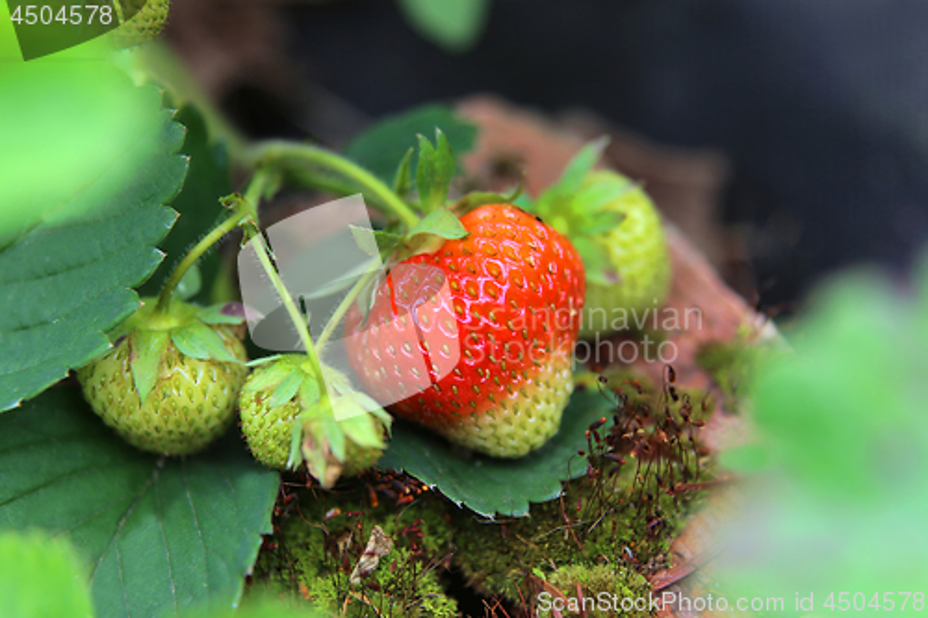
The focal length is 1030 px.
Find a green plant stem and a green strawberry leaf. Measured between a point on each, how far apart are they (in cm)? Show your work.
Green plant stem: pixel (338, 167), depth: about 13.7 cm
Green strawberry leaf: pixel (498, 474), depth: about 13.1 cm
Offset across the image: about 4.5 cm
Depth offset = 13.7 - 13.1 = 0.6 cm
Straight-line distance = sqrt(offset across the image^2 + depth offset^2) = sqrt(4.5^2 + 0.6^2) = 4.5 cm
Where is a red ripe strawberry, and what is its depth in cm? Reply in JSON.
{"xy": [477, 333], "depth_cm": 12.4}
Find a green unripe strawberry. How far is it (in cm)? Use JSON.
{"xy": [609, 242], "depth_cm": 15.9}
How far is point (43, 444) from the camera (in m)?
0.123
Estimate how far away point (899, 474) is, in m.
0.101
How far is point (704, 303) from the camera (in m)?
0.174
